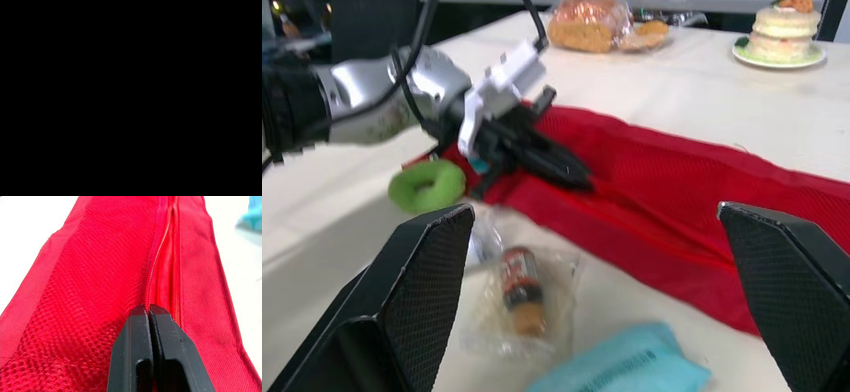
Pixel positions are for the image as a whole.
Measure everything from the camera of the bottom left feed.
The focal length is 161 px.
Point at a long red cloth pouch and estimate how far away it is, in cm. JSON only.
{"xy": [74, 290], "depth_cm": 12.0}
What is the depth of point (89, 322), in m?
0.104
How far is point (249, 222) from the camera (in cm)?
16.8
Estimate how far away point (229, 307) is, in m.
0.115
